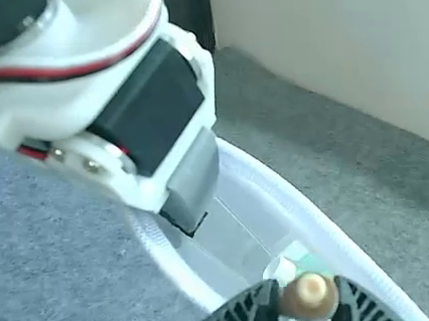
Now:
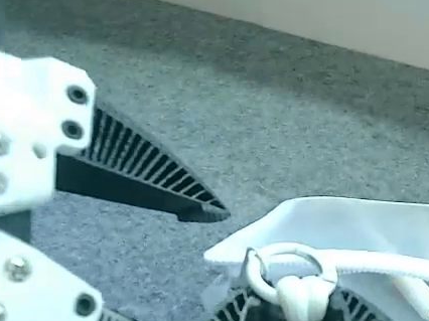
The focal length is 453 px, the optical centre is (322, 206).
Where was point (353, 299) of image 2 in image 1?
on the gripper
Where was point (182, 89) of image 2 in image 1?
[338, 196]
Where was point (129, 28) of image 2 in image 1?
[296, 123]
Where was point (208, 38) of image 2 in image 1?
[370, 145]
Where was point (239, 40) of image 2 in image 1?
[400, 152]
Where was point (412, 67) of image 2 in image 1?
out of view
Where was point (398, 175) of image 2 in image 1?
out of view
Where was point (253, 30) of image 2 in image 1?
[416, 143]
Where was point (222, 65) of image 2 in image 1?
[380, 177]
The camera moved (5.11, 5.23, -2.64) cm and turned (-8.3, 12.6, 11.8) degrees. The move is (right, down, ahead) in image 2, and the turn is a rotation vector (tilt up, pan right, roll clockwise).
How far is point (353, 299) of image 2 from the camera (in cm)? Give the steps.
Same point in image 1: it moves with the camera, so can't triangulate
Depth by eye ~ 11.0 cm
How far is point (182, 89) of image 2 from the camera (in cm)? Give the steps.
Same point in image 1: (338, 196)
Lens distortion: small
With the camera's turn undone = (338, 196) rotated by (8.3, -12.6, -11.8) degrees = (228, 136)
Shift in y = 136 - 89 = 47 px
Pixels from centre = 136 - 206 = -70 px
Depth = (focal length * move down - pixels from centre * move ahead) / shift = (453 * 5.23 - (-70) * (-2.64)) / 47 = (2369.19 - 184.8) / 47 = 2184.39 / 47 = 46.5 cm
